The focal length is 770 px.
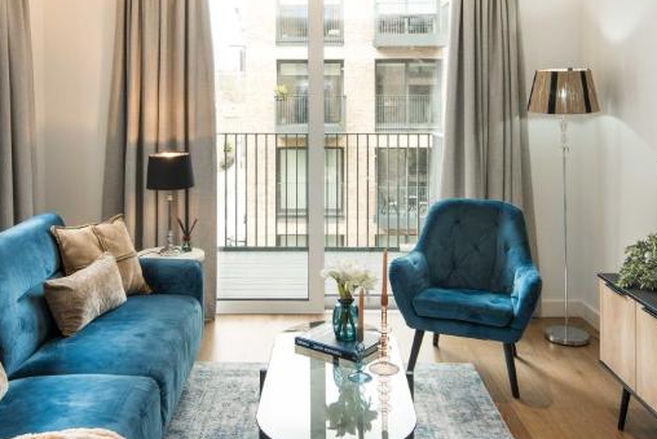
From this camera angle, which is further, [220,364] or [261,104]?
[261,104]

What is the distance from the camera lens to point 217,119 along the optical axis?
549 cm

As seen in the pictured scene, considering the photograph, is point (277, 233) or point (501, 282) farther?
point (277, 233)

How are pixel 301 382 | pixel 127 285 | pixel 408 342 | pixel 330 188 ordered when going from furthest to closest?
pixel 330 188 > pixel 408 342 > pixel 127 285 > pixel 301 382

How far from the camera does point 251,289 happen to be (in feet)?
18.4

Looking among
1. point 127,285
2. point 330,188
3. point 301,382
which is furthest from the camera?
point 330,188

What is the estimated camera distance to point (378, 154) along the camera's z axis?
19.1ft

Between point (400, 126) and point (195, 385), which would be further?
point (400, 126)

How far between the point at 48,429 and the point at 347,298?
1291mm

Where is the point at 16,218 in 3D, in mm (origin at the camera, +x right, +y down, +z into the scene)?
(-1818, -7, 4396)

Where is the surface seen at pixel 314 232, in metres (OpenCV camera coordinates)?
(-0.10, 0.09, 5.41)

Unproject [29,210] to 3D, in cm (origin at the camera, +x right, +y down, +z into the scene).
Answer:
(-177, -5, 447)

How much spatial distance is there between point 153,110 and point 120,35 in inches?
21.3

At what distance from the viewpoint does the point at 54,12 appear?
5.17 m

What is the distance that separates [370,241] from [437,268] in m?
1.67

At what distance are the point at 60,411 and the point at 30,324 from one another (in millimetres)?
831

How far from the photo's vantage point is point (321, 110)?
17.5ft

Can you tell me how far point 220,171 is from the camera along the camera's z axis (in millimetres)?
5910

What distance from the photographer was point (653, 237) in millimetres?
3719

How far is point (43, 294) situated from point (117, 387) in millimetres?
917

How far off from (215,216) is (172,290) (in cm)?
124

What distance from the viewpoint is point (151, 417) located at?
8.76ft

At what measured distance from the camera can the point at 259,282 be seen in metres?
5.66
